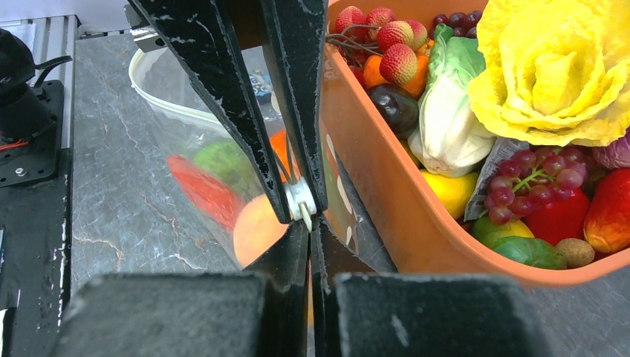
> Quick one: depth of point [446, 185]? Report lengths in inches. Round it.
The depth is 13 inches.
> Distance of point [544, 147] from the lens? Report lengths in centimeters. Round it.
Roughly 31 centimeters from the viewpoint.
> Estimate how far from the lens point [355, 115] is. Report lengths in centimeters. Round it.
That's 32 centimeters.
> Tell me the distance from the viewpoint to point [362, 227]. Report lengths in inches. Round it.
I'd estimate 16 inches.
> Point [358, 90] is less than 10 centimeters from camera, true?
No.
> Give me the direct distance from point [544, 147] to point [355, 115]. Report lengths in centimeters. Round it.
Approximately 18 centimeters.
